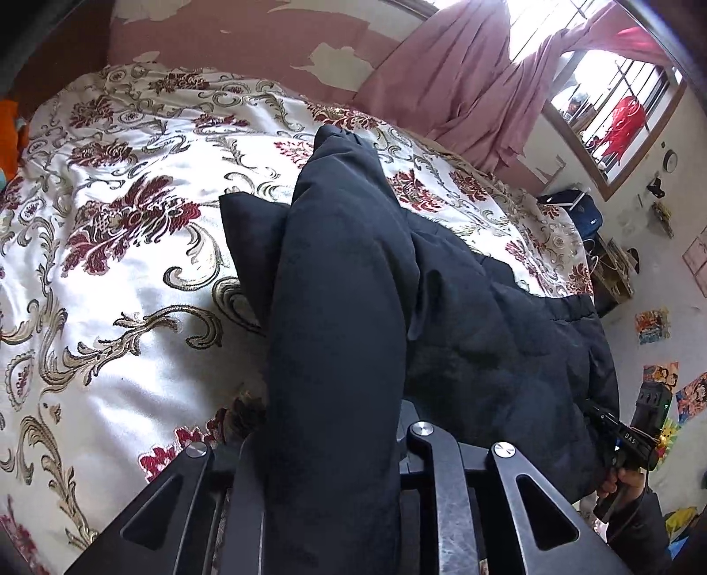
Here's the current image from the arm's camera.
[INFO] more remote of the spot at <490, 201> and the spot at <371, 387>: The spot at <490, 201>
[INFO] shallower of the spot at <385, 439> and the spot at <474, 151>: The spot at <385, 439>
[INFO] further back: the spot at <163, 350> or the spot at <344, 348>: The spot at <163, 350>
[INFO] the spot at <437, 456> depth from viewpoint: 2.7 inches
[INFO] true distance the spot at <385, 439> to the spot at <163, 350>: 5.5 inches
[INFO] spatial distance the spot at <474, 151> to the spot at <490, 201>: 13.8 inches
